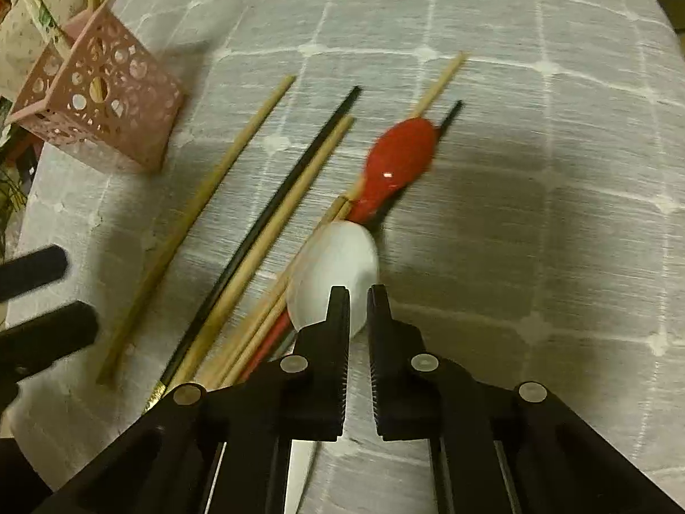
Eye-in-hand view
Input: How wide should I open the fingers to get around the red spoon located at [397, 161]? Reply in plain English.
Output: The red spoon located at [397, 161] is roughly 2.5 centimeters across.
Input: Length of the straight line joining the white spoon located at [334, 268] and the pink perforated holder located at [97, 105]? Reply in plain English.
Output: The estimated distance from the pink perforated holder to the white spoon located at [334, 268] is 15.7 centimeters.
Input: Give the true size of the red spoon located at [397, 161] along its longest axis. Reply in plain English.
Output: Measured end to end, the red spoon located at [397, 161] is approximately 5.4 centimeters.
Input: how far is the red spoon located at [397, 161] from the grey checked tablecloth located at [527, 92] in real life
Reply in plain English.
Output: The vector from the grey checked tablecloth to the red spoon located at [397, 161] has a length of 8.3 centimeters.
